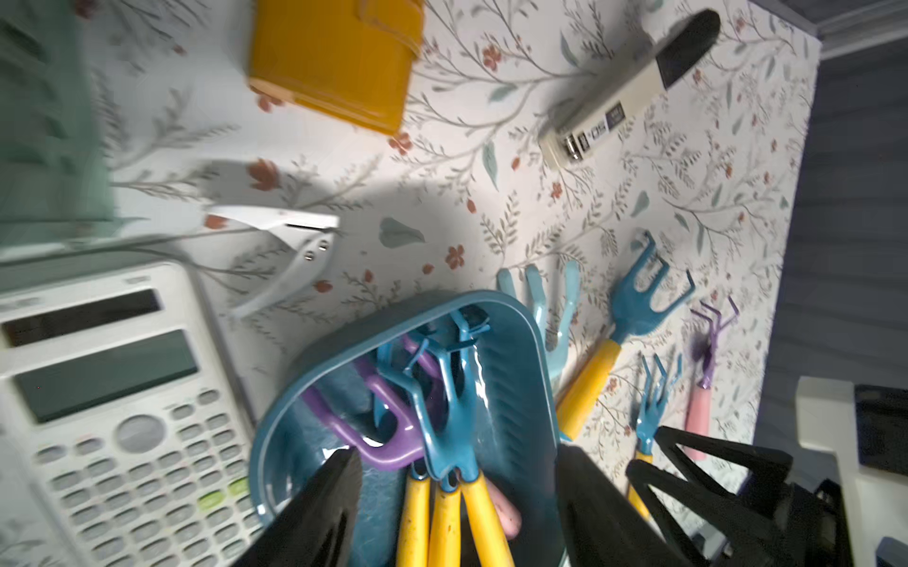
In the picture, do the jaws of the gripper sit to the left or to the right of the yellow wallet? Right.
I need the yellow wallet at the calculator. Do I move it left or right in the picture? Left.
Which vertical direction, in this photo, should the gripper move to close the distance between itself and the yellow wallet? Up.
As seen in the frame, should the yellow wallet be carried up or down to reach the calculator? Down.
